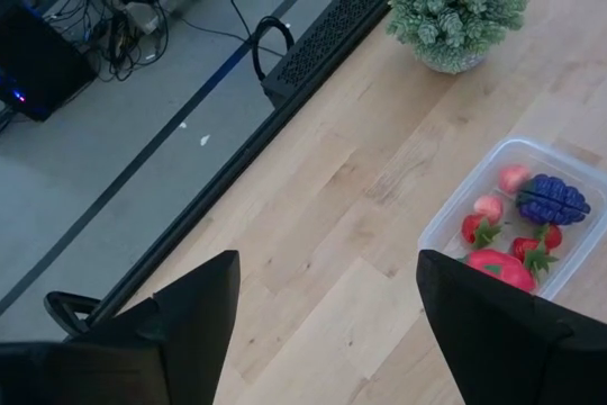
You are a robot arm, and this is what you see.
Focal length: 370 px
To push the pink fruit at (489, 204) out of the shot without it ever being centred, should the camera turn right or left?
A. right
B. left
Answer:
B
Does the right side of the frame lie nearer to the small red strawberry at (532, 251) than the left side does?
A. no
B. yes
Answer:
B
